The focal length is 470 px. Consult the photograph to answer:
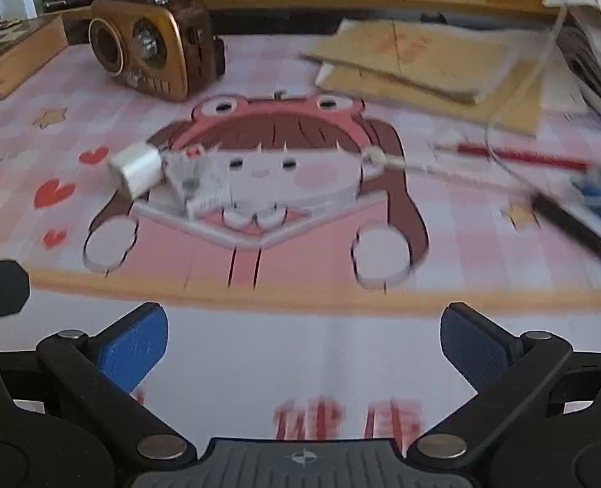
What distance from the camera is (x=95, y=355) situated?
9.1 cm

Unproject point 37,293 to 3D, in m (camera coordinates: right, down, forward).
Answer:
(-0.155, 0.032, 0.251)

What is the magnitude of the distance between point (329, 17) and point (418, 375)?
0.447 m

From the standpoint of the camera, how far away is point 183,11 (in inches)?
13.30

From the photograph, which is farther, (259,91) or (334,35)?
(334,35)

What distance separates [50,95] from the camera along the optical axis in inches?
16.95

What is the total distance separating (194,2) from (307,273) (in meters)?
0.246

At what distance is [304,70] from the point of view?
428 mm

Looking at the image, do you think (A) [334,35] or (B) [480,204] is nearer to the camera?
(B) [480,204]

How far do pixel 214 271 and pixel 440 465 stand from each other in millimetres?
215

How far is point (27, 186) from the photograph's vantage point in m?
0.324

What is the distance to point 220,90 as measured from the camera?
1.340 feet

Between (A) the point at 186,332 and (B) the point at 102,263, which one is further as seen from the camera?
(B) the point at 102,263

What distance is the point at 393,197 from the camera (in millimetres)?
296

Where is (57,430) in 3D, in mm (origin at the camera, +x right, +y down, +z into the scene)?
(-34, 27, 58)

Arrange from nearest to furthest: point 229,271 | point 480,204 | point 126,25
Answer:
point 229,271, point 480,204, point 126,25

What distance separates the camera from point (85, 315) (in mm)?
240

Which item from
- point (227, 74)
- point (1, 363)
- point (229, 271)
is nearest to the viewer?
point (1, 363)

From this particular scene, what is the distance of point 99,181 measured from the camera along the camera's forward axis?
323mm

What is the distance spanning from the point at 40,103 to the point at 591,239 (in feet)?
1.624

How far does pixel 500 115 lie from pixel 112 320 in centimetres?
31.8

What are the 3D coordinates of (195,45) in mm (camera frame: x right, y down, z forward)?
(-87, -160, 358)

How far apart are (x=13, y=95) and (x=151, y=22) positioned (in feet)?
0.736
